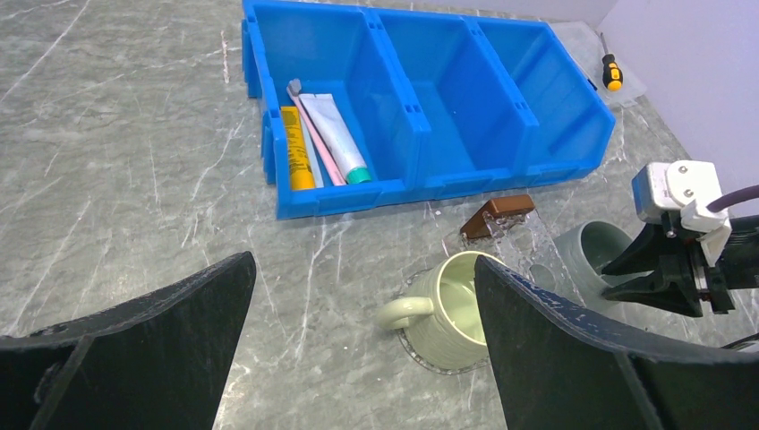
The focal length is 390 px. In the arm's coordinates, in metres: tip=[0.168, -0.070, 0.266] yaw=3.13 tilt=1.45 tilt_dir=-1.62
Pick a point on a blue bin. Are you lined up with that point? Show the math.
Blue bin: pixel (466, 184)
Where the gripper would land, going straight down: (290, 376)
Offset right in the image ≈ 0.178 m
Offset up in the image ≈ 0.224 m
Image right, in the arm's axes = (cos(yaw), sin(yaw)) = (cos(3.13), sin(3.13)) = (-1.000, 0.012)
Image up, in the arm's axes = (-sin(yaw), cos(yaw)) = (-0.012, -1.000)
Move = offset right * image right + offset up * image up = 0.178 * (-1.000, 0.012) + 0.224 * (-0.012, -1.000) = (-0.181, -0.222) m
Target = tip + move = (0.168, -0.070) + (-0.181, -0.222) = (-0.013, -0.292) m
Distance to move = sqrt((-0.181)^2 + (-0.222)^2) = 0.286 m
Lined up (within 0.02 m)? 0.286 >= 0.02, so no
